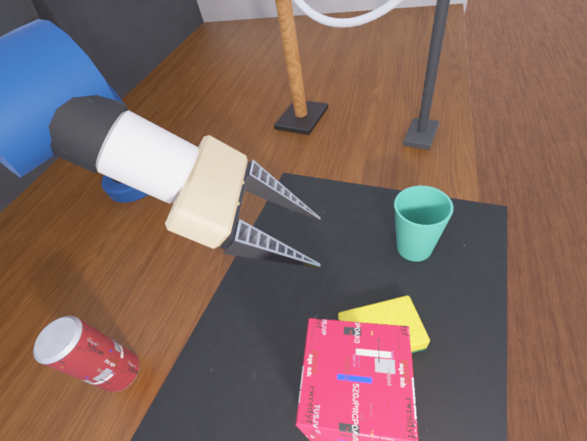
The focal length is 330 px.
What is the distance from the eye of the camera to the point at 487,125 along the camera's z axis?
2.02 metres

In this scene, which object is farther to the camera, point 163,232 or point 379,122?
point 379,122

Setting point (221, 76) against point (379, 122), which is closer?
point (379, 122)

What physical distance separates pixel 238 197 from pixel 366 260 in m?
0.25

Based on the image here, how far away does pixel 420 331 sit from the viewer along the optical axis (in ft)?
1.31

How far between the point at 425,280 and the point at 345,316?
5.45 inches

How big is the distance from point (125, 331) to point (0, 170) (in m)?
0.54

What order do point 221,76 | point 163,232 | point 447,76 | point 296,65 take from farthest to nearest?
point 221,76, point 447,76, point 296,65, point 163,232

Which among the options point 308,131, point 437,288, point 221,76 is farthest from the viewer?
point 221,76

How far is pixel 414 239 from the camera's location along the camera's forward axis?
1.463ft

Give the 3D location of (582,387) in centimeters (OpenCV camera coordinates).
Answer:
(97.1, 56.2, 109.6)

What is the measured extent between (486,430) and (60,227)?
79.3 cm

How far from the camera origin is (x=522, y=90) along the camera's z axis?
86.18 inches

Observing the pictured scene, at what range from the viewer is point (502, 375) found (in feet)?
1.25

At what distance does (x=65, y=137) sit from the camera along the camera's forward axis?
0.28 meters

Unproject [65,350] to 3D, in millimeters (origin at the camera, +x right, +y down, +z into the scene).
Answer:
(-242, 137, 346)

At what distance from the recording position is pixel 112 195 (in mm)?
676

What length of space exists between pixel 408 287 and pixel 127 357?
397 millimetres

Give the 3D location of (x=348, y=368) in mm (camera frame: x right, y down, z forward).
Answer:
(36, 95, 209)

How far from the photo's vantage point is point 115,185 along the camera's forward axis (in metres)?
0.68

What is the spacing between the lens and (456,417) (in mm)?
364

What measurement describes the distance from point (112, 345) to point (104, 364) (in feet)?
0.08

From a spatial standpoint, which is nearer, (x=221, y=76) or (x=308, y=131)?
(x=308, y=131)
